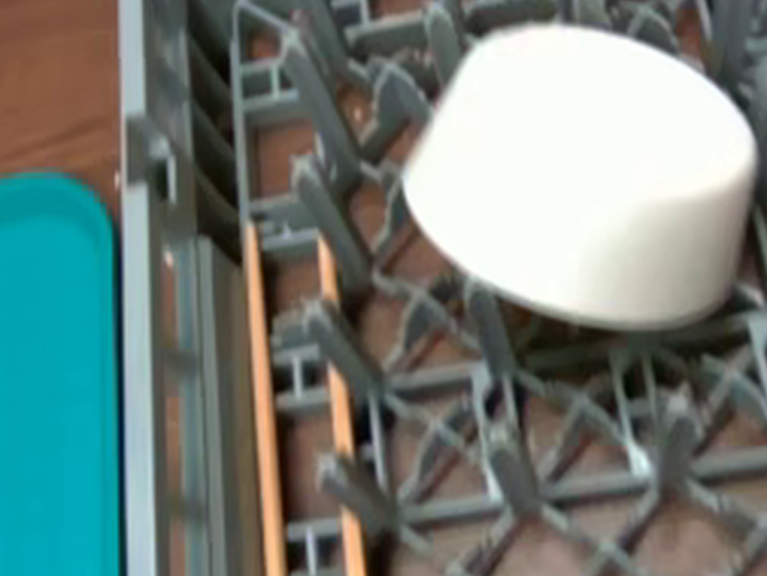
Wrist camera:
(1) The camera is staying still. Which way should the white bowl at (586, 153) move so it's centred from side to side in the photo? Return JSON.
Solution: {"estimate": "left"}
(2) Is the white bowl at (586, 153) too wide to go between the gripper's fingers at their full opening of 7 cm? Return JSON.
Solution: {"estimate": true}
